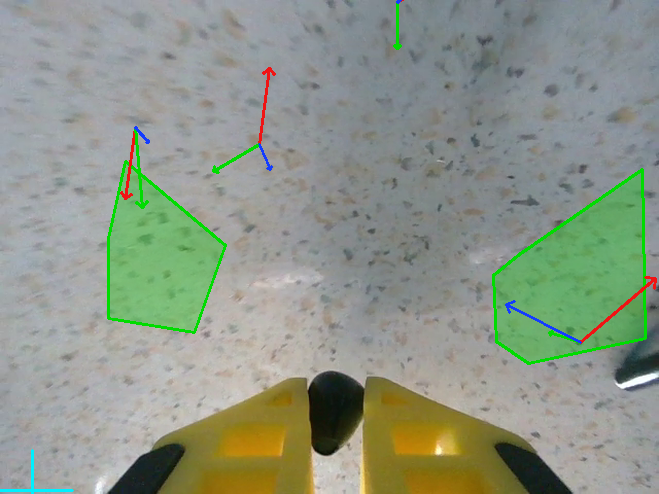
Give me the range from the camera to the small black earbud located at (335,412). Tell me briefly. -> About 8.8 cm from the camera.
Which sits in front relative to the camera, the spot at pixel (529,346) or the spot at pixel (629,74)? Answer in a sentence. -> That's the spot at pixel (629,74).
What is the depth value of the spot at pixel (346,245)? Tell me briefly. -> 10.0 cm, roughly.
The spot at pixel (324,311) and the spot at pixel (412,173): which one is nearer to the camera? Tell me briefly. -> Going with the spot at pixel (412,173).
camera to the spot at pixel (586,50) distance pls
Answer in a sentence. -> I'd estimate 7.1 cm.
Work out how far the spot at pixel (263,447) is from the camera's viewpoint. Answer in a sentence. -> I'd say 7.2 cm.
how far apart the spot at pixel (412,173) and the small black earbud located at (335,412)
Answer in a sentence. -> It's about 5.5 cm.
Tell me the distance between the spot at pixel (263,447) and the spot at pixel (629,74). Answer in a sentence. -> That's roughly 9.4 cm.
